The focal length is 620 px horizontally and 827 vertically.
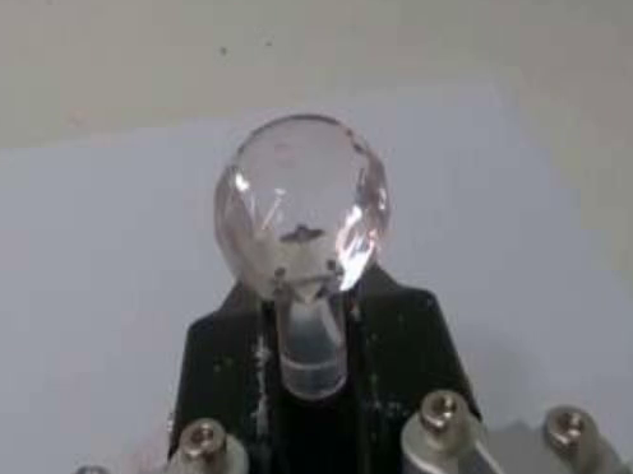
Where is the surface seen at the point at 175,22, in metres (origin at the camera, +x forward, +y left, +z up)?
(0.274, 0.064, 0.073)

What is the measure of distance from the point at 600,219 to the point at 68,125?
17.6cm

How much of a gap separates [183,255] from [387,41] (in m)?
0.114

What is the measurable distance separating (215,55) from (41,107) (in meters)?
0.069

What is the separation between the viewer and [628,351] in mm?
137

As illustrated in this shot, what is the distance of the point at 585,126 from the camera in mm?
192

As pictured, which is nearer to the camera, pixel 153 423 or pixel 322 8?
pixel 153 423

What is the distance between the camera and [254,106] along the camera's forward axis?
0.220 metres

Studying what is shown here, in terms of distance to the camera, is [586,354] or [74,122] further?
[74,122]

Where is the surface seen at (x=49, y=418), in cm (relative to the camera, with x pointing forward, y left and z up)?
(13.6, 6.0, -3.1)

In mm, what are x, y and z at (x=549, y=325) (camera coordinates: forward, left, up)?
(144, -52, -15)

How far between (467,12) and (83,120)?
0.154m

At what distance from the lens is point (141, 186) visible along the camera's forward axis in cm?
19.1

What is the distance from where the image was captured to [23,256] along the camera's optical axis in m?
0.173

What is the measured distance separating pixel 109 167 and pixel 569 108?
14.8 centimetres

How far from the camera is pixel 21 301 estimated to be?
16.2 cm

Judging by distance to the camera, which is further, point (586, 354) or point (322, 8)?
point (322, 8)

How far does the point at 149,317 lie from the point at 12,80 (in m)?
0.144

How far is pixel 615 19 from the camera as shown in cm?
23.6

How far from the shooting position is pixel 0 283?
0.167 metres

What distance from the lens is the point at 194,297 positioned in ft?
0.519
